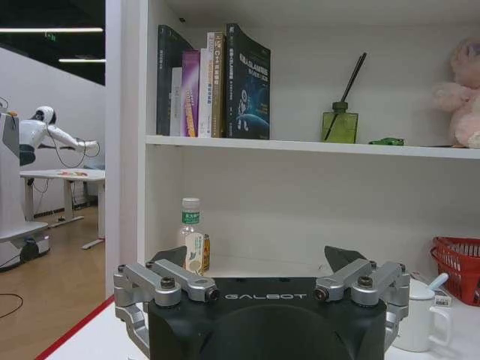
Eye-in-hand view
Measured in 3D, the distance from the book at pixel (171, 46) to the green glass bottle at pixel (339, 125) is 18.3 inches.
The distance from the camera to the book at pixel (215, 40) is 25.5 inches.
